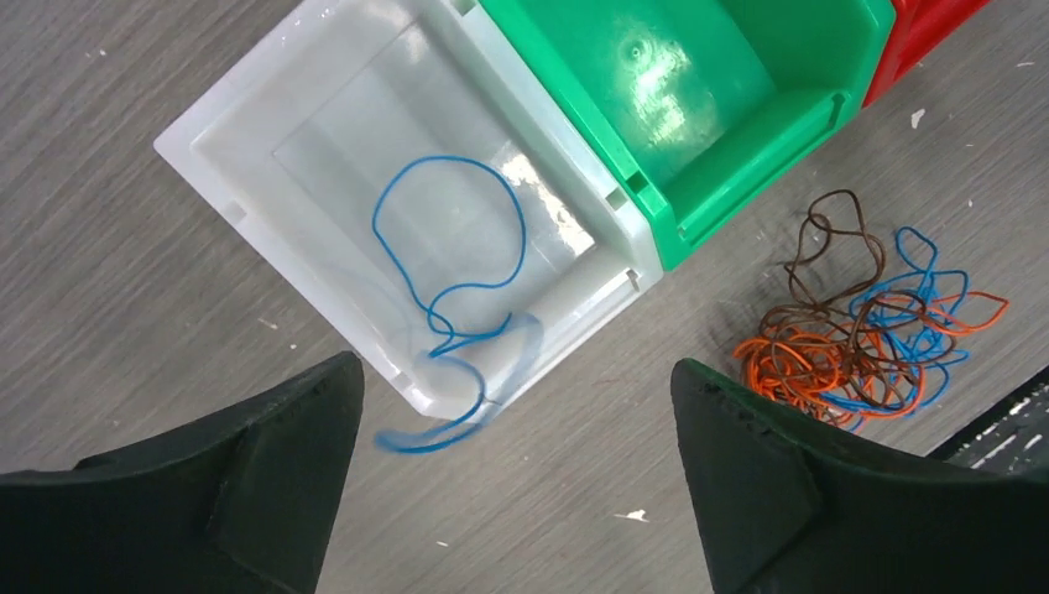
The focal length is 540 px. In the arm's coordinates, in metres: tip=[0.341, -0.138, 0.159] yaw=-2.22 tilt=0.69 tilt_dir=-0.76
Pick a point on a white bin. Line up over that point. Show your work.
White bin: at (380, 83)
Where the gripper would land: (495, 283)
Offset right in the image ≈ -0.055 m
Offset up in the image ≈ 0.100 m
Image right, in the arm's axes = (cos(yaw), sin(yaw)) = (cos(-2.22), sin(-2.22)) = (-0.605, -0.797)
Image up, in the arm's axes = (-sin(yaw), cos(yaw)) = (0.797, -0.605)
Move = offset right × image right + offset up × image up = -0.055 × (-0.605, -0.797) + 0.100 × (0.797, -0.605) = (0.113, -0.017) m
Target = tip + move = (0.341, -0.138) + (0.113, -0.017) = (0.454, -0.155) m
Distance to move = √(0.113² + (-0.017)²) = 0.114 m
Lined up before the move (within 0.02 m)? 0.114 ≥ 0.02, so no
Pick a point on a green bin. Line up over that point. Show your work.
Green bin: at (704, 87)
Where the gripper would land: (495, 283)
Offset right in the image ≈ 0.107 m
Offset up in the image ≈ 0.102 m
Image right, in the arm's axes = (cos(yaw), sin(yaw)) = (cos(-2.22), sin(-2.22)) = (-0.605, -0.797)
Image up, in the arm's axes = (-sin(yaw), cos(yaw)) = (0.797, -0.605)
Move = offset right × image right + offset up × image up = 0.107 × (-0.605, -0.797) + 0.102 × (0.797, -0.605) = (0.017, -0.147) m
Target = tip + move = (0.341, -0.138) + (0.017, -0.147) = (0.358, -0.285) m
Distance to move = √(0.017² + (-0.147)²) = 0.148 m
Lined up before the move (within 0.02 m)? 0.148 ≥ 0.02, so no
